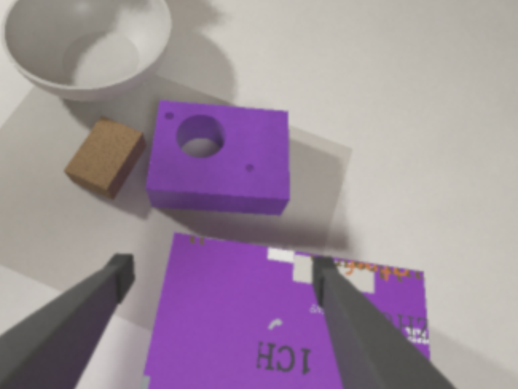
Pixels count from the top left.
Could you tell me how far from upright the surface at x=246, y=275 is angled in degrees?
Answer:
90
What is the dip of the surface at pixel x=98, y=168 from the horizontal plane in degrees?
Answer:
0
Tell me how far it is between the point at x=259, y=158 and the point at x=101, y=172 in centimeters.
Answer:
14
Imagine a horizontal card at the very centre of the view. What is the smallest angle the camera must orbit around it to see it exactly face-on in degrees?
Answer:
23
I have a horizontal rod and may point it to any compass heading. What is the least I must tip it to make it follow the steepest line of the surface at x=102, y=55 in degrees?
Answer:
0
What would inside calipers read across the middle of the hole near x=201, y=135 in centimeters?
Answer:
4
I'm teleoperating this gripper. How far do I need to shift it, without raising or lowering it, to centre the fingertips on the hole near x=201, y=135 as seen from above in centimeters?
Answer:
14
